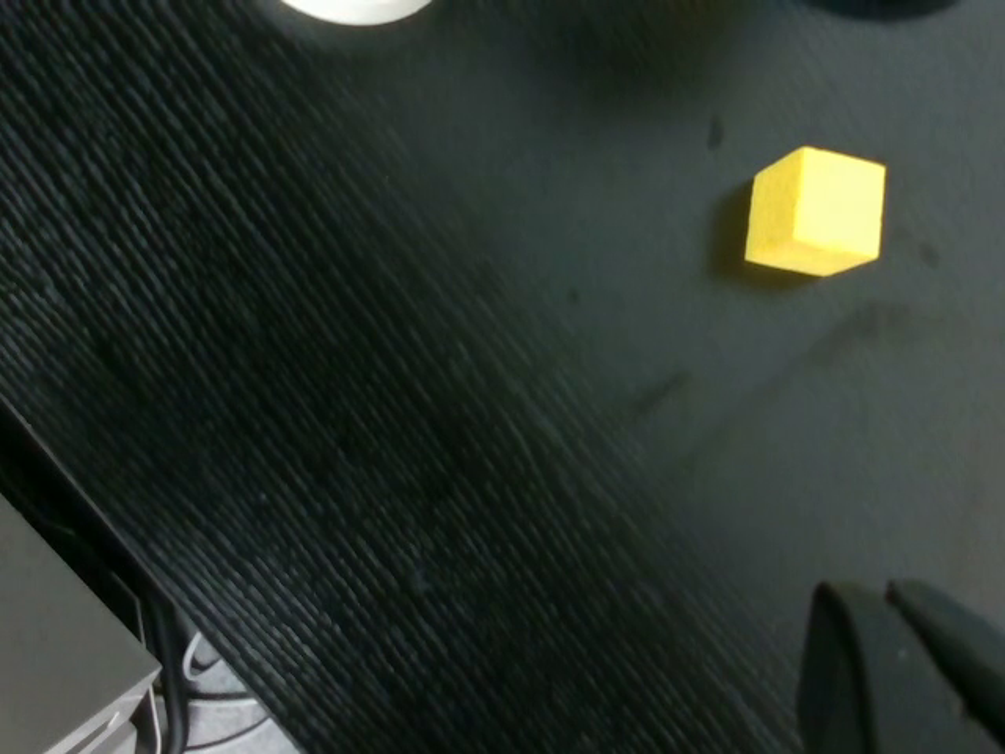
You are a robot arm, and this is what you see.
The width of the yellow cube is 4.8cm.
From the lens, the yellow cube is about 34.0cm away.
